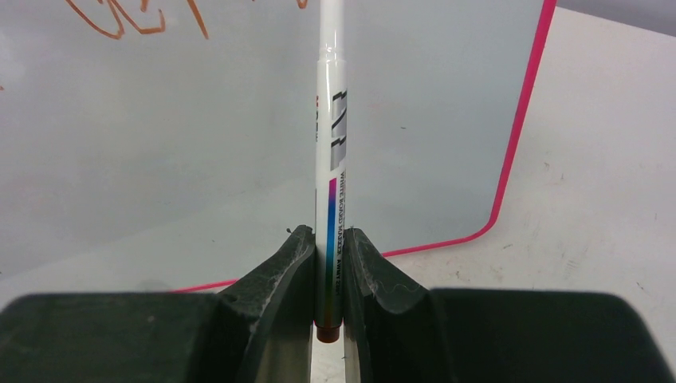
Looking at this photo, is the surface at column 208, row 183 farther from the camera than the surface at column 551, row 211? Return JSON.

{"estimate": false}

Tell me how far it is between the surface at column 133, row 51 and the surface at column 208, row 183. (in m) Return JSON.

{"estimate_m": 0.080}

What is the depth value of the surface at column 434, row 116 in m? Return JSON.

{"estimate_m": 0.185}

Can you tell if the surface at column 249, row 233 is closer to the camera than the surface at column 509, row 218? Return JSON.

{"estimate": true}

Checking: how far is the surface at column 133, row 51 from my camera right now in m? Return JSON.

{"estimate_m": 0.142}

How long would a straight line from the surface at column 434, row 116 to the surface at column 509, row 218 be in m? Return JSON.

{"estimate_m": 0.164}

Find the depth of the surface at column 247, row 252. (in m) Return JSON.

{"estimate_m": 0.256}

